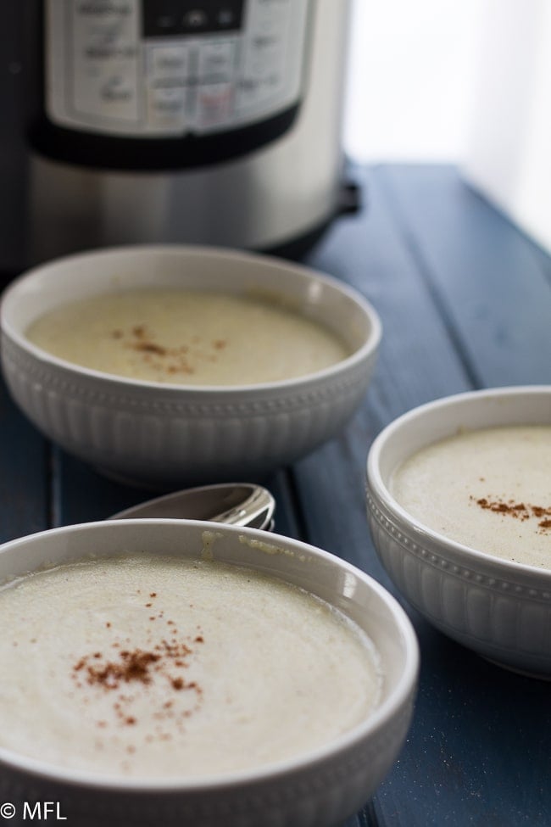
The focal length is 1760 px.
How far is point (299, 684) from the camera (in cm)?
50.2
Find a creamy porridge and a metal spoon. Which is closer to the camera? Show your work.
Creamy porridge: at (186, 338), depth ≈ 70.6 cm
Metal spoon: at (211, 505), depth ≈ 62.5 cm
Comparison: 62.5 < 70.6
Answer: metal spoon
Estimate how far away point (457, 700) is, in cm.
56.1
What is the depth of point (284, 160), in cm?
81.4
